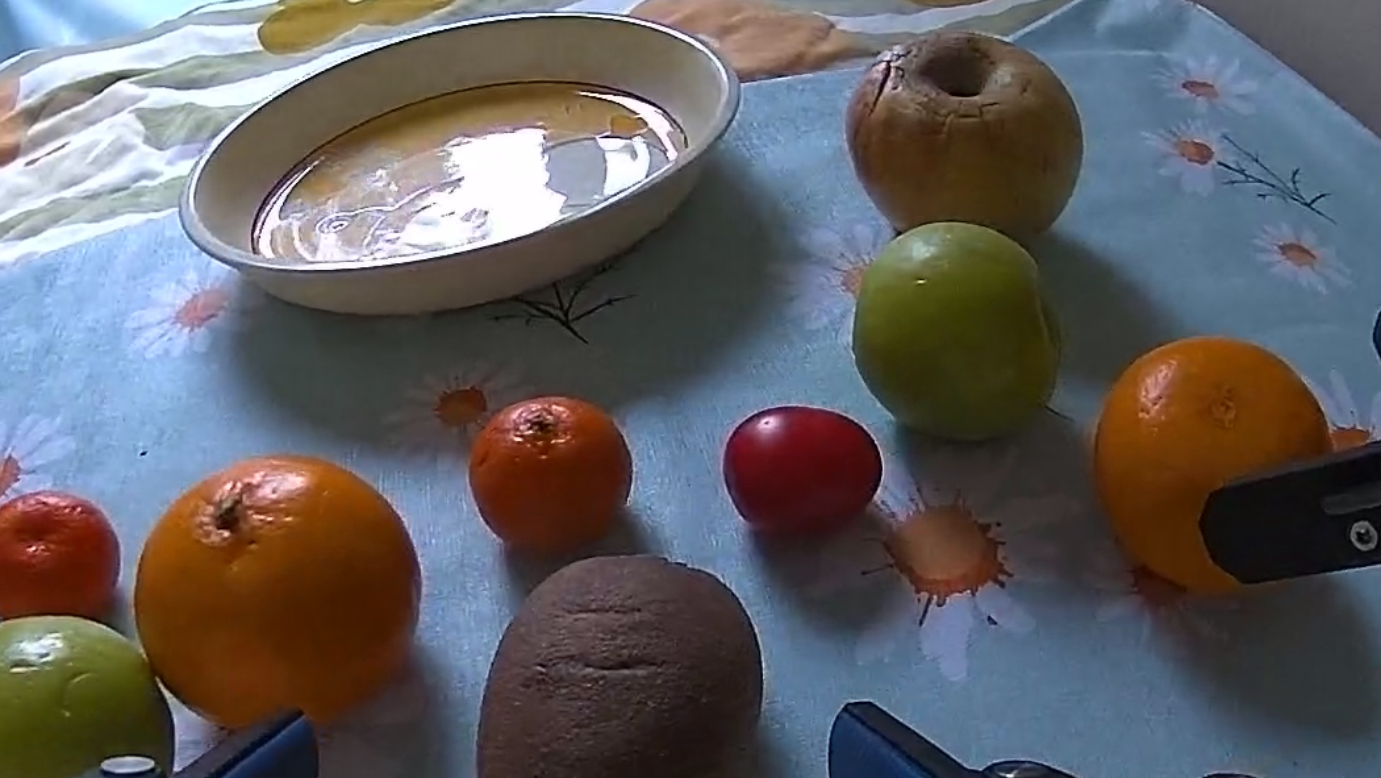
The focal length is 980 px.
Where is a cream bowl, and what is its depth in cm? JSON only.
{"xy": [613, 53], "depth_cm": 36.6}
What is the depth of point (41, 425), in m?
0.292
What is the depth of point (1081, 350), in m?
0.243
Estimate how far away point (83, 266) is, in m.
0.366
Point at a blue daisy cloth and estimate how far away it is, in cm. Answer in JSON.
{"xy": [116, 367], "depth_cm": 30.8}
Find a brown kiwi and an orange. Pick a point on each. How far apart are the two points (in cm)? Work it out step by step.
Brown kiwi: pixel (621, 706), depth ≈ 15.5 cm
Orange: pixel (1197, 415), depth ≈ 16.7 cm
Gap across the image ≈ 12.7 cm
Depth gap = 16.7 − 15.5 = 1.2 cm
Straight-line distance = √(gap across the image² + depth gap²) = √(12.7² + 1.2²) = 12.8 cm
